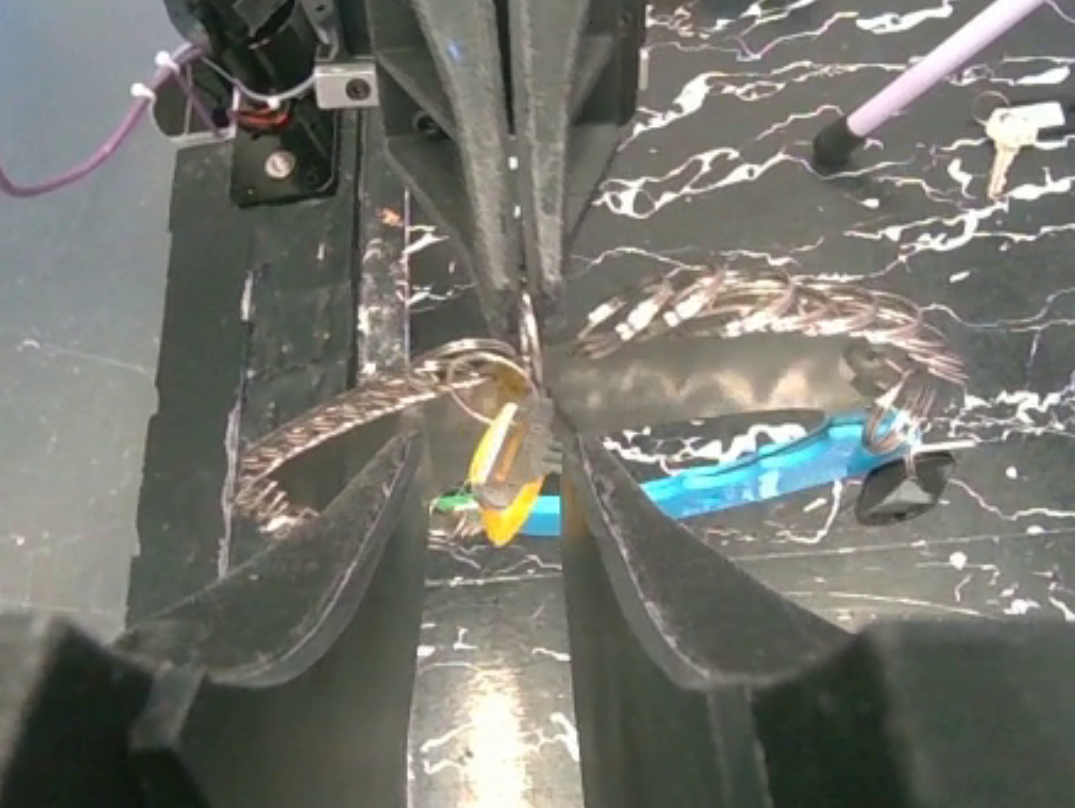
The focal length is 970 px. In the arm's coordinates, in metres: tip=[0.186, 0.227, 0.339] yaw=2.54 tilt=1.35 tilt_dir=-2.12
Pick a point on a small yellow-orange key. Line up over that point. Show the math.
Small yellow-orange key: at (499, 455)
Spot straight below the gripper: (642, 700)
Offset right in the picture ≈ -0.005 m
Offset up in the picture ≈ 0.011 m
Picture right, in the arm's axes = (cos(yaw), sin(yaw)) = (cos(2.54), sin(2.54)) = (-0.824, 0.566)
Picture up, in the arm's axes = (-sin(yaw), cos(yaw)) = (-0.566, -0.824)
Move = offset right × picture right + offset up × picture up = -0.005 × (-0.824, 0.566) + 0.011 × (-0.566, -0.824) = (-0.002, -0.012) m
New position = tip + move = (0.186, 0.227) + (-0.002, -0.012) = (0.184, 0.215) m
Distance to move = √((-0.002)² + (-0.012)²) = 0.012 m
Lined up to begin with (within 0.02 m)? 0.012 < 0.02, so yes
